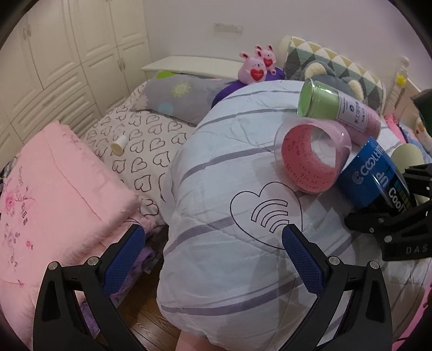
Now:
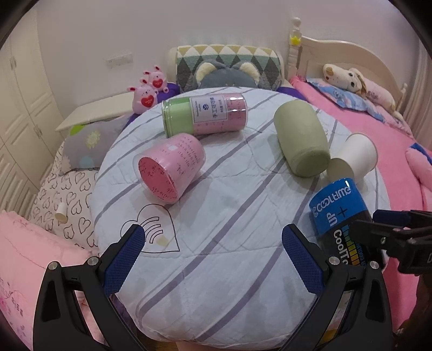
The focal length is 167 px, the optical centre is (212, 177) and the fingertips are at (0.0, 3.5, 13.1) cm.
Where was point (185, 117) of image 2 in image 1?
[331, 107]
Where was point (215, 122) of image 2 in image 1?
[353, 128]
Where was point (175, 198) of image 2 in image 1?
[318, 189]
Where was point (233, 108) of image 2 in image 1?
[371, 123]
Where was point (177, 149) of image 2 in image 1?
[344, 138]
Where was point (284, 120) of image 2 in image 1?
[406, 160]
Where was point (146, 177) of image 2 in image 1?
[285, 148]
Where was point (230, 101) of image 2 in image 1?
[370, 114]
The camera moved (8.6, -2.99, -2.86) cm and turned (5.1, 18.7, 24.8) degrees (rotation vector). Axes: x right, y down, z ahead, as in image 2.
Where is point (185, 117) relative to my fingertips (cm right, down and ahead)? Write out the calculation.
Same point in image 1: (331, 107)
Lens distortion: too large to triangulate
Estimated depth ≈ 23.1 cm
Right of the camera ≈ -4.0 cm
Down from the camera ≈ -8.8 cm
From the fingertips = (right, down, depth) − fingertips = (-4.0, -8.8, 23.1) − (0.0, 3.5, 13.1) = (-4.0, -12.3, 10.0) cm
Between the fingers? no
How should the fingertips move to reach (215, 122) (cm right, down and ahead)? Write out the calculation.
Same point in image 1: (353, 128)
Lens distortion: too large to triangulate
Estimated depth ≈ 24.4 cm
Right of the camera ≈ 0.4 cm
Down from the camera ≈ -8.3 cm
From the fingertips = (right, down, depth) − fingertips = (0.4, -8.3, 24.4) − (0.0, 3.5, 13.1) = (0.4, -11.8, 11.3) cm
Between the fingers? no
